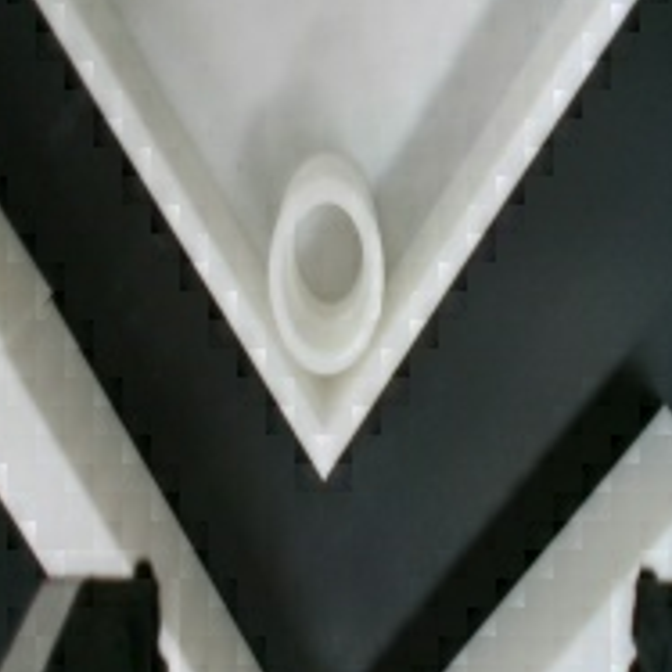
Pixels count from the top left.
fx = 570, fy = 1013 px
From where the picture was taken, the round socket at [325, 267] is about 18.9 cm away.
